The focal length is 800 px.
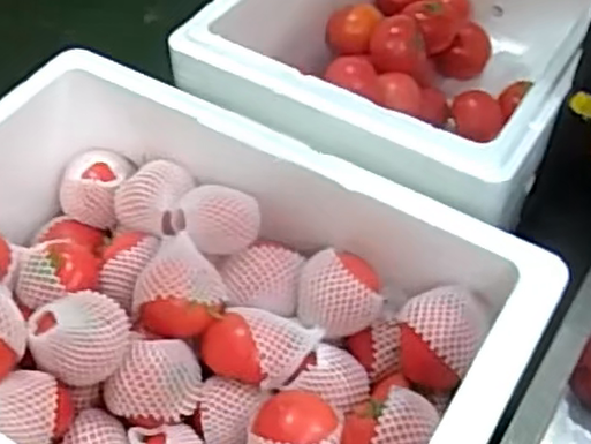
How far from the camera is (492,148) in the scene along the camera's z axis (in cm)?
69.8

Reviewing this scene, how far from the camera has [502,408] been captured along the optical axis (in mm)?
554

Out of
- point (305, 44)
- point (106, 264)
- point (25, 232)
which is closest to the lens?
point (106, 264)

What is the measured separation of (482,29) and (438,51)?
80 millimetres

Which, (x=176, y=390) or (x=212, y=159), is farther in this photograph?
(x=212, y=159)

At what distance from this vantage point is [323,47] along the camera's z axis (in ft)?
3.396

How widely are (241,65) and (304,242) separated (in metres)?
0.186

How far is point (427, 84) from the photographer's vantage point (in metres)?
1.013

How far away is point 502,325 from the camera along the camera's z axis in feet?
1.884

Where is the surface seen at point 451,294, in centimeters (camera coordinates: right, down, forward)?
(12.8, 6.0, 65.4)

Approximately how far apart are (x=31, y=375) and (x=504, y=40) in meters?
0.812

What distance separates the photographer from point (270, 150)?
694mm

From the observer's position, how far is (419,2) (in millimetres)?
1052

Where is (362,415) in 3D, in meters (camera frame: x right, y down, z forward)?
(0.050, 0.146, 0.600)

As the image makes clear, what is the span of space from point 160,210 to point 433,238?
254 millimetres

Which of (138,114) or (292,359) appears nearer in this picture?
(292,359)

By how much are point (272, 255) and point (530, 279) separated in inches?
9.05

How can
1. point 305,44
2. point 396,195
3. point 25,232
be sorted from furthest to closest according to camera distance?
point 305,44, point 25,232, point 396,195

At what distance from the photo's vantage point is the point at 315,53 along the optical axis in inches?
40.21

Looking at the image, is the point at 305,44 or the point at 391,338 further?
the point at 305,44

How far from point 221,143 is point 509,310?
0.974 ft

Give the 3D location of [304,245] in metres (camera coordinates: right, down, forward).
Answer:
(0.009, 0.021, 0.734)

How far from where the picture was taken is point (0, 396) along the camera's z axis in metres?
0.597
